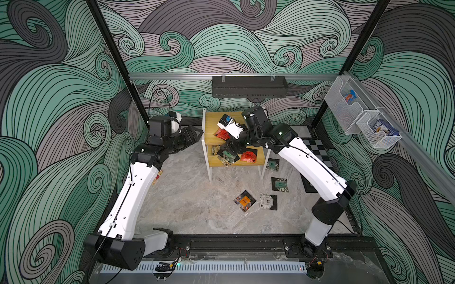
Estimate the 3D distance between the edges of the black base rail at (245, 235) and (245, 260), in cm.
9.3
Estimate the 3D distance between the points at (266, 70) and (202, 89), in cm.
39.6
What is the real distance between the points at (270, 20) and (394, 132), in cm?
67.9
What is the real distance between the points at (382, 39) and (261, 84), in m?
0.538
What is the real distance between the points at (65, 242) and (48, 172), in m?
0.264
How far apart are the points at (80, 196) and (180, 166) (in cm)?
47.0
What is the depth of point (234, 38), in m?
0.839
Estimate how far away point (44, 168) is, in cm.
53.8
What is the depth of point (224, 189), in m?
0.933
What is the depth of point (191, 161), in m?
1.051
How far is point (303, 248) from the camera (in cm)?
72.3
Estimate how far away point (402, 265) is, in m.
0.652
